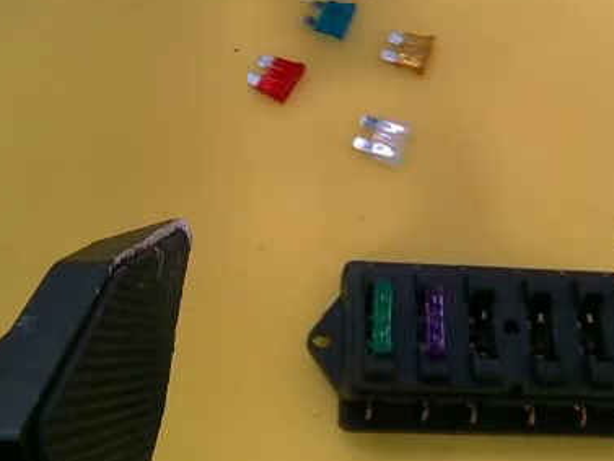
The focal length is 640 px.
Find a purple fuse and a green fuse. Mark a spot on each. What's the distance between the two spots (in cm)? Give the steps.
Purple fuse: at (434, 318), depth ~ 18.3 cm
Green fuse: at (381, 318), depth ~ 18.2 cm
Difference across the image ~ 1.5 cm
Depth difference = 18.3 - 18.2 = 0.1 cm
Total distance = sqrt(difference across the image**2 + depth difference**2) = sqrt(1.5**2 + 0.1**2) = 1.5 cm
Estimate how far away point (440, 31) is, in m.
0.270
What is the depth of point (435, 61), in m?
0.263
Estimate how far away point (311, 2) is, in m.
0.268
